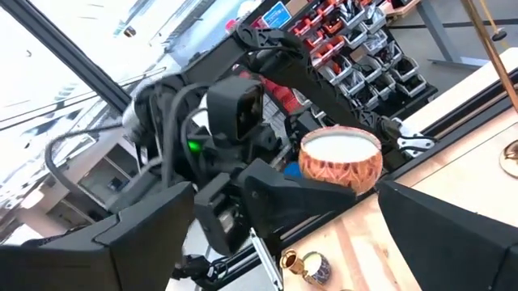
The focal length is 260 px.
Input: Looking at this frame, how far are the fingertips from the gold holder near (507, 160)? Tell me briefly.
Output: I estimate 31.1cm.
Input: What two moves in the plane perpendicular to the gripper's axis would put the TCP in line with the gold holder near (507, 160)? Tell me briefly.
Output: Move the gripper 25.9cm to the right and 5.6cm down.
